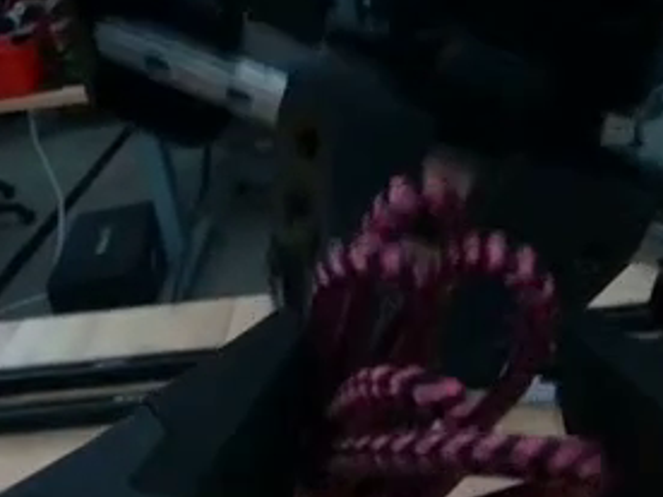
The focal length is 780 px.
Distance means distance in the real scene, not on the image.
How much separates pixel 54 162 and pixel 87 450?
161.14 inches

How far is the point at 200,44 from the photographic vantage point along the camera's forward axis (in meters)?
0.17

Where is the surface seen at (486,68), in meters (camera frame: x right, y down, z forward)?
(0.030, -0.035, 0.148)

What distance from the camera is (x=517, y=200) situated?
14.2 cm

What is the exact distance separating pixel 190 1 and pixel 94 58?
3.3cm

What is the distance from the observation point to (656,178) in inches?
5.84

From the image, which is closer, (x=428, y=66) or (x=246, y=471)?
(x=246, y=471)

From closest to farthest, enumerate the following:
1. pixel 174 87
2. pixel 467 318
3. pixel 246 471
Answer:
pixel 246 471 → pixel 467 318 → pixel 174 87

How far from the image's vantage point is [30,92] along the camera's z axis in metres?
2.10

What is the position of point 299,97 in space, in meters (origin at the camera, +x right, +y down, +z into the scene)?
(-0.006, -0.029, 0.148)

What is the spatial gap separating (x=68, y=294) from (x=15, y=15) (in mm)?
783

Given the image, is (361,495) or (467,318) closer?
(361,495)

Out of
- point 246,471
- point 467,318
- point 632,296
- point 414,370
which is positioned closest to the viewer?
point 246,471

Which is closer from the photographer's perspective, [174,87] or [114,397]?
[174,87]

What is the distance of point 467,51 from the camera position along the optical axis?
14.8 cm

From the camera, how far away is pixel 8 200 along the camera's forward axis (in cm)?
349.0

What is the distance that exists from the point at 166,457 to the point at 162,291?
2.43 m

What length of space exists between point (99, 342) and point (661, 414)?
0.74 meters

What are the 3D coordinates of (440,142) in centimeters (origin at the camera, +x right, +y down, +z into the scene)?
(2.1, -2.1, 15.0)

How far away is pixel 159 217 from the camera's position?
2661mm

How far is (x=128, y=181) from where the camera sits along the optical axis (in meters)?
3.56

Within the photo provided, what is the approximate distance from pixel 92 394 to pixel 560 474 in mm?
655

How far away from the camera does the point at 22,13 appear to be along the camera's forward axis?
2.13 meters
